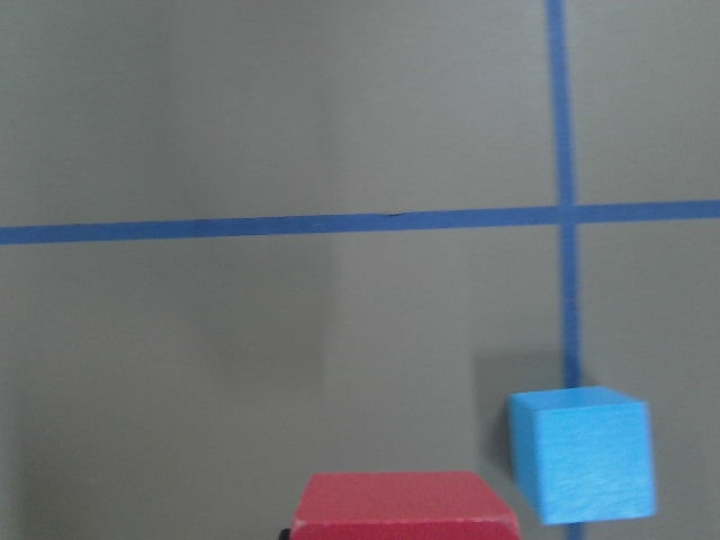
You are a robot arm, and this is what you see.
* **estimated depth of the spot at 459,333 (millimeters):** 291
* **estimated depth of the spot at 29,270 (millimeters):** 299
* **estimated depth of the spot at 483,248 (millimeters):** 292
* **estimated depth of the spot at 606,442 (millimeters):** 238
* **estimated depth of the spot at 213,326 (millimeters):** 294
* **estimated depth of the spot at 587,295 (millimeters):** 290
* **the spot at 263,64 observed depth (millimeters):** 301
* **the spot at 263,64–the spot at 483,248 distance (millimeters):** 164
